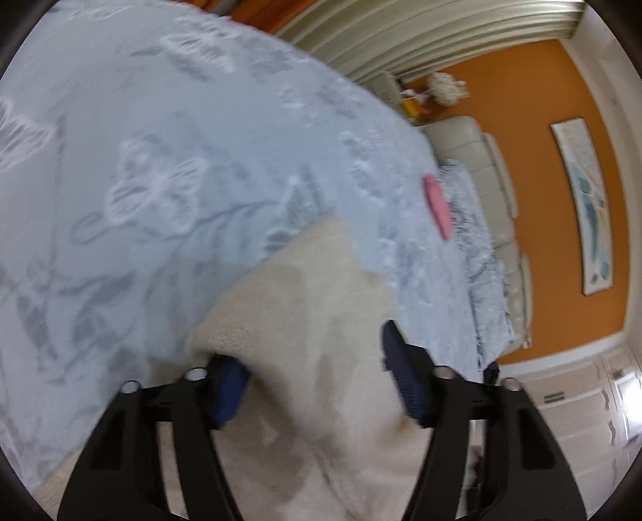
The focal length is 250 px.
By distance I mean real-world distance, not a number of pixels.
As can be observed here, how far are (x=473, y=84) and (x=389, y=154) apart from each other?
5.744 ft

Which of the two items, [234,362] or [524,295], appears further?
[524,295]

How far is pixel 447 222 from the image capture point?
0.793 metres

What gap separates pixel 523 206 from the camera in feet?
4.431

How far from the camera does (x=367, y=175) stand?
1.211ft

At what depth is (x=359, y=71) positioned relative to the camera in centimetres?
125.1

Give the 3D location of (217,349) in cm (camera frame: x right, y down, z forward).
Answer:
(-4.0, 3.5, 8.6)

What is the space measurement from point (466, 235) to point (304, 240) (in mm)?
1249

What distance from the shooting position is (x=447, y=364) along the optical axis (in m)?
0.552

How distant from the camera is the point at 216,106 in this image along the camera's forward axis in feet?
0.539

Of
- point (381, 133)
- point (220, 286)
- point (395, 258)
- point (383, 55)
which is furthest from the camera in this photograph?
point (383, 55)

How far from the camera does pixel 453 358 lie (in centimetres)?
62.3

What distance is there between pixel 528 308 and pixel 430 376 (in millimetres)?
2105

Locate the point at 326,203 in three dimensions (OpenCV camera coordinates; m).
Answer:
(0.007, -0.060, 0.257)

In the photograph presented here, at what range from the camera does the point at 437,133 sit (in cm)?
134.6

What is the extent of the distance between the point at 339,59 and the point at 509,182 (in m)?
1.370

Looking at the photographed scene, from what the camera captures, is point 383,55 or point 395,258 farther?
point 383,55

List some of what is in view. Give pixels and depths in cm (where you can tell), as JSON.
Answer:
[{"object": "bedspread", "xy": [161, 160], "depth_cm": 12.3}, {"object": "cream garment", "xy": [305, 321]}, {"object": "pillows", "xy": [478, 249], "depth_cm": 117.5}]
